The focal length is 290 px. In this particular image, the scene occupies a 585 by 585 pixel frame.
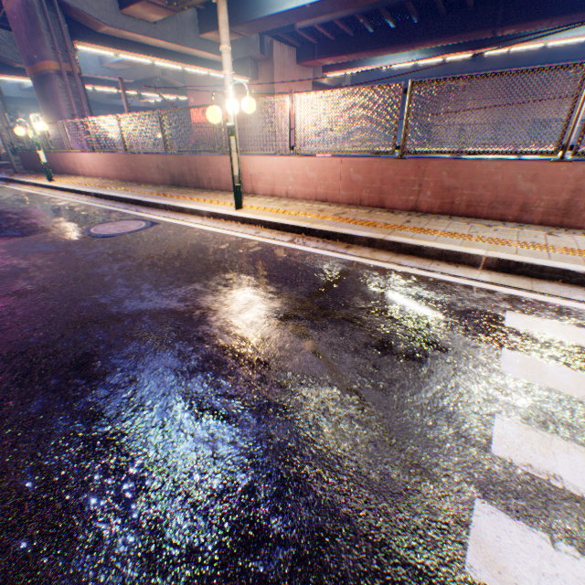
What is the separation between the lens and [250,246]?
16.4 ft

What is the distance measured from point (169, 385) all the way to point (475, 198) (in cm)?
577

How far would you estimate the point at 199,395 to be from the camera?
206 centimetres

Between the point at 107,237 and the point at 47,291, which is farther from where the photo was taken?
the point at 107,237

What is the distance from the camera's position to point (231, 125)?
5.86 metres

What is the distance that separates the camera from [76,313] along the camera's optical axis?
3080mm

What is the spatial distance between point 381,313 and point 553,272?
232 cm

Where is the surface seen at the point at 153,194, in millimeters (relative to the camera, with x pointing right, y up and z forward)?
(-4222, 2976, 8859)

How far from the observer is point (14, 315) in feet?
10.1

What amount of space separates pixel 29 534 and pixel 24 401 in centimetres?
102

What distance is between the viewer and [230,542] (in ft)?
4.27

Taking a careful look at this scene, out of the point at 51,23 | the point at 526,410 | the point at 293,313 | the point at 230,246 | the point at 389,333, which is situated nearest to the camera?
the point at 526,410

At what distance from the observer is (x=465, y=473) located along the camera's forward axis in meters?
1.55

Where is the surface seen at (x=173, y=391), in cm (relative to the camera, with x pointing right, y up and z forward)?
(-85, -71, 210)

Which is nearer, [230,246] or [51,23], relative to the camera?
[230,246]

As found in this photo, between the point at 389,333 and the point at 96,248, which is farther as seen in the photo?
the point at 96,248

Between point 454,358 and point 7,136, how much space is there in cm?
3530

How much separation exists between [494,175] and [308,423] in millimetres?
5421

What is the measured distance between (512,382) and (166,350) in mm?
2712

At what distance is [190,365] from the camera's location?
234 centimetres

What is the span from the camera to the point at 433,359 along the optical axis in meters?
2.36

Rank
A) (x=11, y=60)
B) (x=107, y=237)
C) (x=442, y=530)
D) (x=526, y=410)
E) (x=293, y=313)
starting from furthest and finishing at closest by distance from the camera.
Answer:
(x=11, y=60) → (x=107, y=237) → (x=293, y=313) → (x=526, y=410) → (x=442, y=530)

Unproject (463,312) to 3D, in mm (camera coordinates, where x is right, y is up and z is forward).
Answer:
(1758, -202, 3000)
